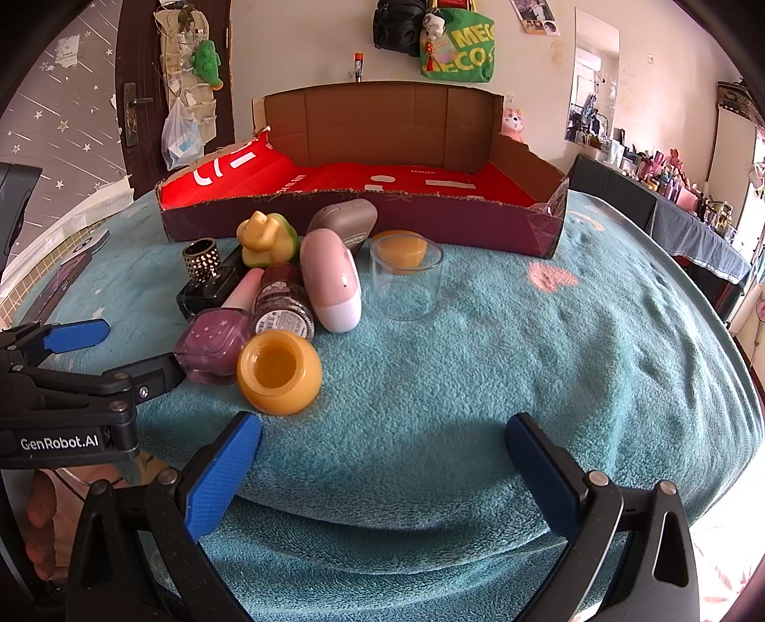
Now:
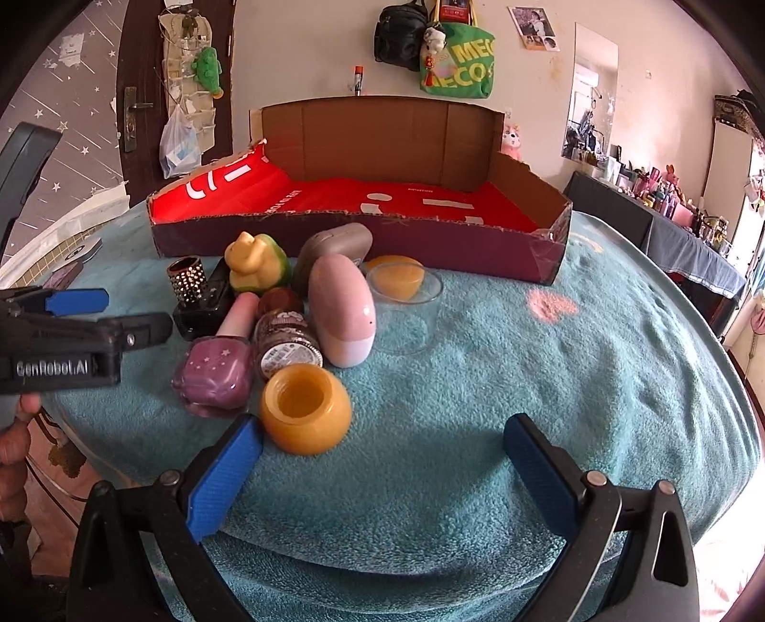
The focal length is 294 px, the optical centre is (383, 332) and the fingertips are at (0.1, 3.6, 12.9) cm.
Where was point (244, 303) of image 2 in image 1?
[251, 277]
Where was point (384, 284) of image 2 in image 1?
[388, 255]
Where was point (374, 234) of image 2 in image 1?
[379, 209]
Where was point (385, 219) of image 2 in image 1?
[389, 196]
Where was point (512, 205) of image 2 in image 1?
[513, 184]
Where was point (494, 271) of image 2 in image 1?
[494, 245]
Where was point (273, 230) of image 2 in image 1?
[282, 209]
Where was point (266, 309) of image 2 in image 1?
[268, 282]
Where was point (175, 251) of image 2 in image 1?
[186, 236]
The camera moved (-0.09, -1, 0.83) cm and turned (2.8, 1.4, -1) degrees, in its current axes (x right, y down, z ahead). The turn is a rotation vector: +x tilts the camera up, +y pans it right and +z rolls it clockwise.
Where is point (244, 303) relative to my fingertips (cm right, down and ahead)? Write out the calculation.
Match in image 1: (251, 277)
Lens distortion: too large to triangulate
Estimated depth: about 15.2 cm
Right of the camera: about -7.8 cm
Down from the camera: about -1.7 cm
Offset = (right, down, depth) - fingertips = (-7.8, -1.7, 15.2) - (0.1, 3.6, 12.9) = (-7.9, -5.3, 2.3) cm
If I closed now, would that point be between the fingertips? no
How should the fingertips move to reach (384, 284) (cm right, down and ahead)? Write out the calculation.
Match in image 1: (388, 255)
Lens distortion: too large to triangulate
Estimated depth: about 17.2 cm
Right of the camera = (x - centre x) * depth / focal length = (384 - 383) * 17.2 / 294 = 0.1 cm
Down from the camera = (y - centre y) * depth / focal length = (284 - 332) * 17.2 / 294 = -2.8 cm
Offset = (right, down, depth) - fingertips = (0.1, -2.8, 17.2) - (0.1, 3.6, 12.9) = (0.0, -6.4, 4.3) cm
If I closed now, would that point be between the fingertips? no
